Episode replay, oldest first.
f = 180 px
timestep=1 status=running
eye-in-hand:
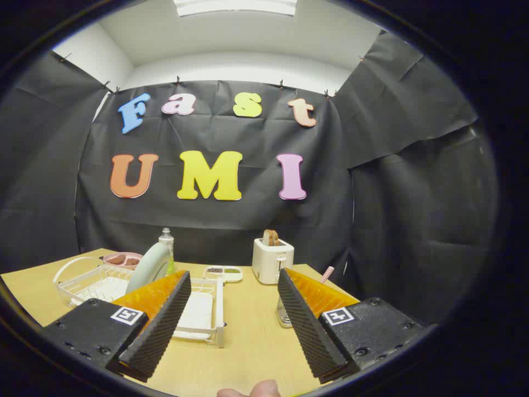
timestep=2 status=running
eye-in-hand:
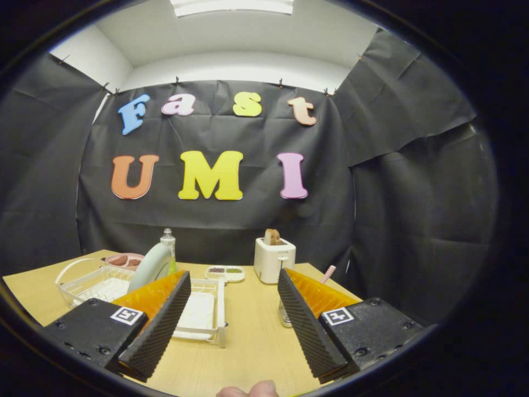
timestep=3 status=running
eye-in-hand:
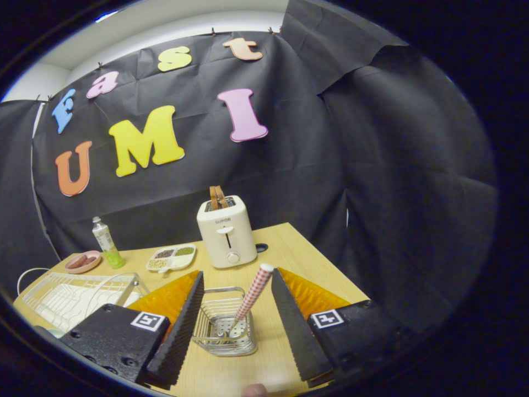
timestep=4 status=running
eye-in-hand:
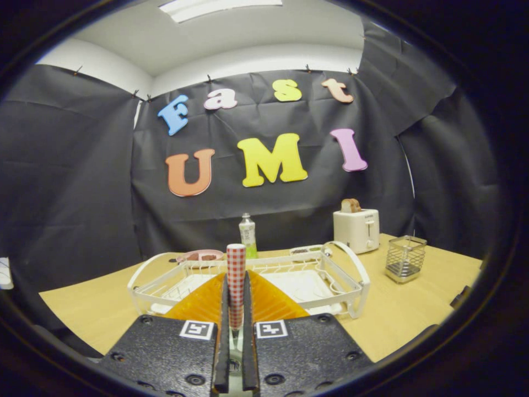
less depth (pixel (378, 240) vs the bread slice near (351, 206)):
pixel (378, 240)
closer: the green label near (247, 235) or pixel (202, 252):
green label near (247, 235)
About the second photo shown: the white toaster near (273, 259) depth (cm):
58.6
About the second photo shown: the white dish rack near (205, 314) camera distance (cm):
32.2
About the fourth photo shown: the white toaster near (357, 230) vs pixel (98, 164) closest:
white toaster near (357, 230)
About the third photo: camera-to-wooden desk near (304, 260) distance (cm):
39.5
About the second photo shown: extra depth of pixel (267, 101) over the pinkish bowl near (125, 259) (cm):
47.6
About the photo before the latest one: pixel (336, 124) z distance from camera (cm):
71.8
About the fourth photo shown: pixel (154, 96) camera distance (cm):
105.2
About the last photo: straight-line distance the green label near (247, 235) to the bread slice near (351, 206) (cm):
43.2
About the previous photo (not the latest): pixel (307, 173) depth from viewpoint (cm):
77.1
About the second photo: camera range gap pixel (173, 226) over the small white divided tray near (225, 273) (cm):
19.1
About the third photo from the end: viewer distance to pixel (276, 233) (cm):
69.7
